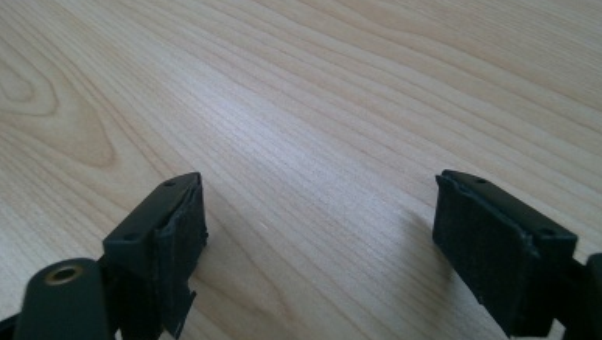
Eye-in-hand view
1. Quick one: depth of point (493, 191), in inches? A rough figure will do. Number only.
3
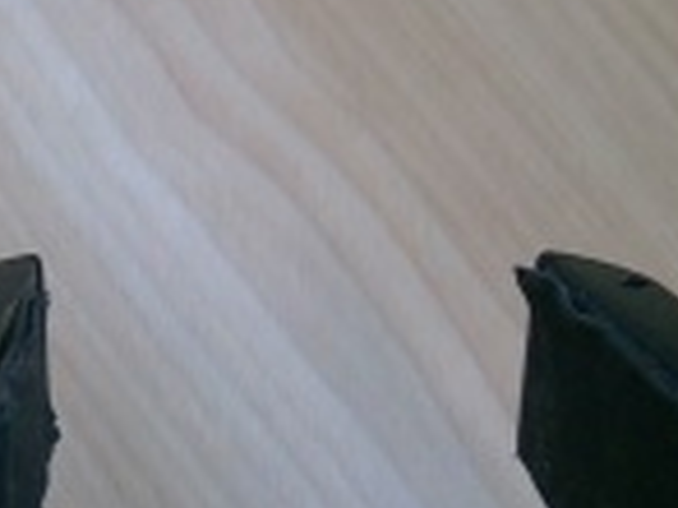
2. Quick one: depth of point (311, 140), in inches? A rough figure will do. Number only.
8
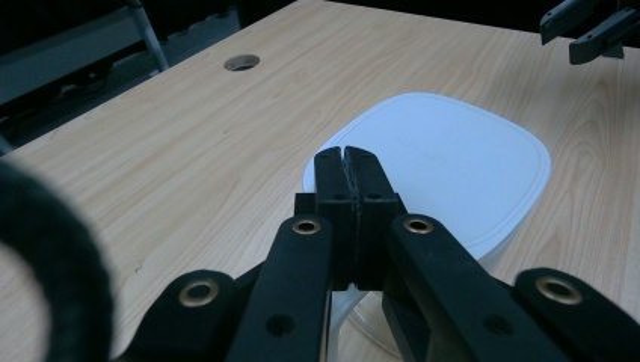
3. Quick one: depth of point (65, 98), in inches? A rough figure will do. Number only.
65
